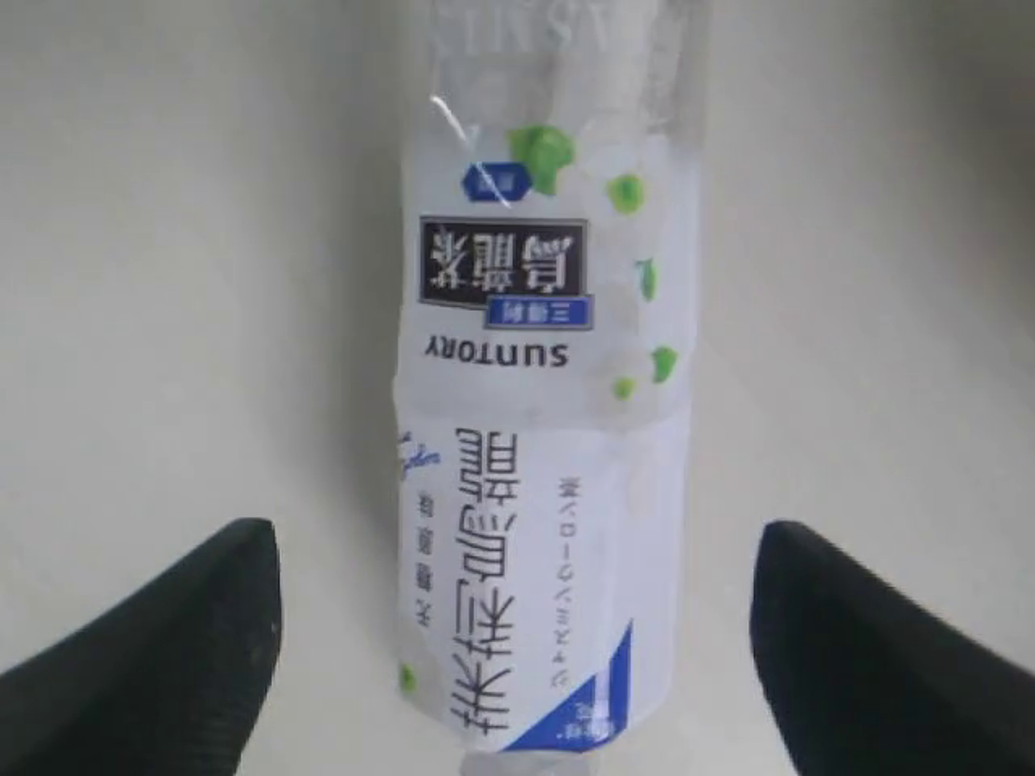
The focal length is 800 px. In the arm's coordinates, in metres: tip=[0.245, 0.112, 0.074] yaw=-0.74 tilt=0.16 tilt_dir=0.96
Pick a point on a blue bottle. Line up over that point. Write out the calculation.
Blue bottle: pixel (542, 438)
Spot straight below the gripper: (512, 504)
Offset right in the picture ≈ 0.005 m
Offset up in the picture ≈ 0.013 m
Picture right, in the arm's axes = (cos(yaw), sin(yaw)) = (cos(-0.74), sin(-0.74)) = (0.738, -0.674)
Picture up, in the arm's axes = (-sin(yaw), cos(yaw)) = (0.674, 0.738)
Move = offset right × picture right + offset up × picture up = 0.005 × (0.738, -0.674) + 0.013 × (0.674, 0.738) = (0.012, 0.006) m
Goal = tip + move = (0.245, 0.112) + (0.012, 0.006) = (0.257, 0.118) m
Distance to move = √(0.012² + 0.006²) = 0.013 m
Already lined up (within 0.02 m)? 0.013 < 0.02, so yes
